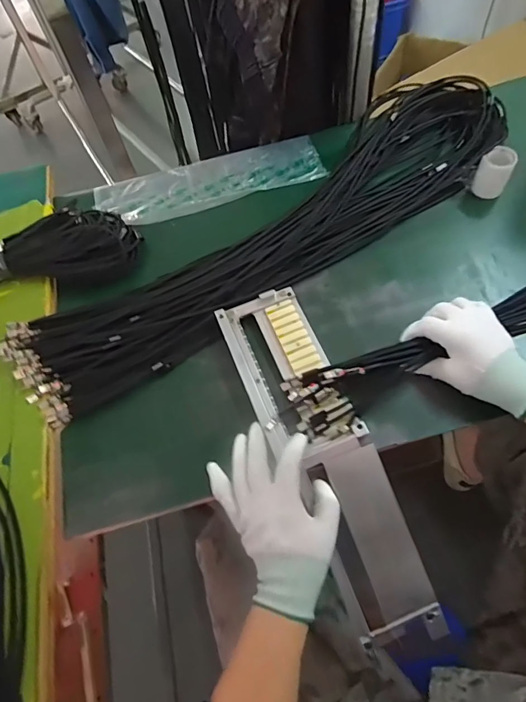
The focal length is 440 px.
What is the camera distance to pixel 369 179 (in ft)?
2.024

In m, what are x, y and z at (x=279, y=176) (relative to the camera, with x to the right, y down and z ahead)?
(0.024, -0.255, 0.639)

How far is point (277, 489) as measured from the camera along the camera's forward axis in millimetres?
410

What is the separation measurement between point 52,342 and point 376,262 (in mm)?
411

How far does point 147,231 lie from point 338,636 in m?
0.572

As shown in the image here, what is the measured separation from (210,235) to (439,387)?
1.243ft

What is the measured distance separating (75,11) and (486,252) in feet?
3.909

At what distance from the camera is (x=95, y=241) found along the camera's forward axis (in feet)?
1.927

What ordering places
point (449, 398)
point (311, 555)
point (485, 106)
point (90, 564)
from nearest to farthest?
point (311, 555)
point (449, 398)
point (485, 106)
point (90, 564)

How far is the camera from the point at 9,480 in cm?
45.9

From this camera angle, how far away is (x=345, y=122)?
694 millimetres

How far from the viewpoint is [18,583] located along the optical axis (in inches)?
16.24

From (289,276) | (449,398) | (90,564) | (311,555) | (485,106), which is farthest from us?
(90,564)

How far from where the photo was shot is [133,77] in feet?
6.271

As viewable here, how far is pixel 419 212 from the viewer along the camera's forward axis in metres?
0.585

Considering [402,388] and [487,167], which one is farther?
[487,167]

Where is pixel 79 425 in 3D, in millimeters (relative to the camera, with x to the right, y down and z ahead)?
(-206, 83, 490)

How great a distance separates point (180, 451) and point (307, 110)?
53.7cm

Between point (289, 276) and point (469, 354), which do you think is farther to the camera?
point (289, 276)

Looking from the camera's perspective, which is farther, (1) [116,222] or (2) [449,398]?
(1) [116,222]

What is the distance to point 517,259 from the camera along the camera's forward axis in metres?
0.563

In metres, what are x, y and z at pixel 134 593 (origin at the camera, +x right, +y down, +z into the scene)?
(-0.296, 0.559, 1.008)

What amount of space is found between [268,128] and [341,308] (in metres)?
0.352
